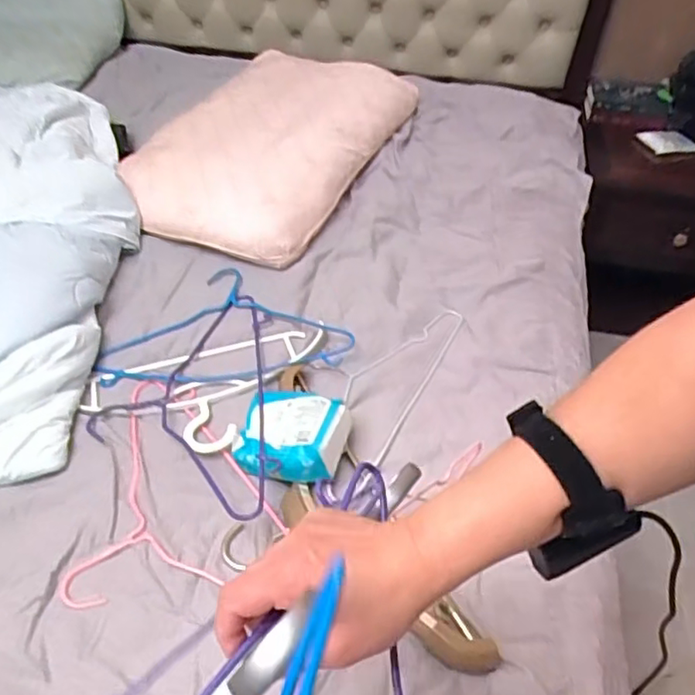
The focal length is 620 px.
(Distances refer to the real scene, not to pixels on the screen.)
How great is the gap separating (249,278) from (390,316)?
24.5 cm

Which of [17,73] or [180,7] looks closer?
[17,73]

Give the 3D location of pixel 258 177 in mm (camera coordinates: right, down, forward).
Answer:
(-151, -289, 1049)

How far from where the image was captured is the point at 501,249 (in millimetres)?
1080

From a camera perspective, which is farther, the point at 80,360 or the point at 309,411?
the point at 80,360

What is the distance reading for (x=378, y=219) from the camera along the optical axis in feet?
3.616

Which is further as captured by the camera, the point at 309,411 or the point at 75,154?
the point at 75,154

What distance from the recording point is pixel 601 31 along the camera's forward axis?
152.5 centimetres

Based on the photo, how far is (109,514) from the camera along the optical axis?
71.7 cm

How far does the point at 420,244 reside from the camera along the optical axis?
108.4 centimetres

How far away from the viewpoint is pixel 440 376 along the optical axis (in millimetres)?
884

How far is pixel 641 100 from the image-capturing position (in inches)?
60.48

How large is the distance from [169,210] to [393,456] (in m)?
0.580

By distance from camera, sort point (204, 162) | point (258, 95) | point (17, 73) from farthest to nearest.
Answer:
point (17, 73), point (258, 95), point (204, 162)

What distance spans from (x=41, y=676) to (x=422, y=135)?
3.773 feet

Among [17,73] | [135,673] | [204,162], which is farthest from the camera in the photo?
[17,73]

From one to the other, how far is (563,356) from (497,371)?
0.347ft

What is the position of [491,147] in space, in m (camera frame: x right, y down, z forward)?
(0.296, -0.412, 1.272)

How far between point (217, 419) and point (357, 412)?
0.187 m

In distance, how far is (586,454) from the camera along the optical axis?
13.60 inches

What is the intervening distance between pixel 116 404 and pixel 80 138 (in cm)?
55.2

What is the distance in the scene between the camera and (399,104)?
1337 mm

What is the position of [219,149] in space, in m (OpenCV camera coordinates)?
(-0.240, -0.371, 1.158)
